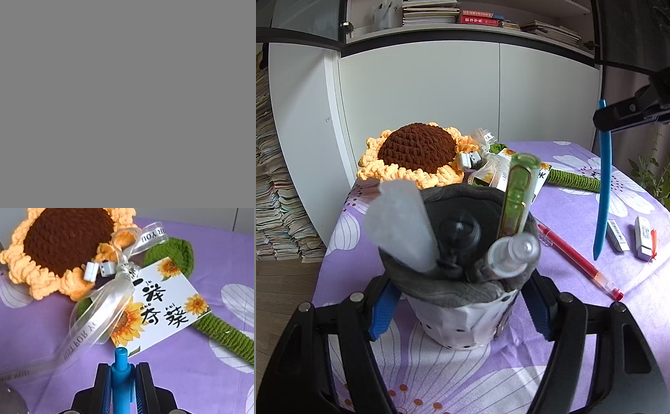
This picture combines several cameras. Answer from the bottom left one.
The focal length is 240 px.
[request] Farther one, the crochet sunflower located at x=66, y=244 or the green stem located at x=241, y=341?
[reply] The crochet sunflower.
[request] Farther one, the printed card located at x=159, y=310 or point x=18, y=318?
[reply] Point x=18, y=318.
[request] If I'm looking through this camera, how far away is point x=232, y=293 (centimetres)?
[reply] 30.2 centimetres.
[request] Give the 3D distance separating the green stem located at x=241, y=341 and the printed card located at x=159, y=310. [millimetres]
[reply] 96 millimetres.
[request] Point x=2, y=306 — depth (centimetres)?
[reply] 32.1 centimetres.
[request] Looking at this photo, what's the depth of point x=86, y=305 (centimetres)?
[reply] 26.9 centimetres.
